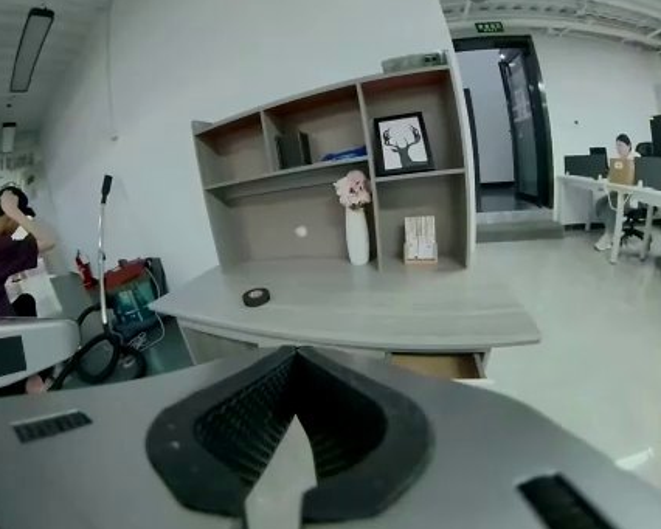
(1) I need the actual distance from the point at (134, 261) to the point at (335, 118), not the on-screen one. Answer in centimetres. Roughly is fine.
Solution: 144 cm.
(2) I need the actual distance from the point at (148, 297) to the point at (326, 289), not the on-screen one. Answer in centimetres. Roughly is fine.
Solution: 129 cm.
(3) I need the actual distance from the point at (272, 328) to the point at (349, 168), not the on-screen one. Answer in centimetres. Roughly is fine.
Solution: 55 cm.
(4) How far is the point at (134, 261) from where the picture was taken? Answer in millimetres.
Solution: 1184 mm.
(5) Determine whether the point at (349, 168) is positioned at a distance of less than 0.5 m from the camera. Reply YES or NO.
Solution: NO.
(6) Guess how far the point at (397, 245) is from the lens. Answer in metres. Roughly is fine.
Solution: 0.81 m.
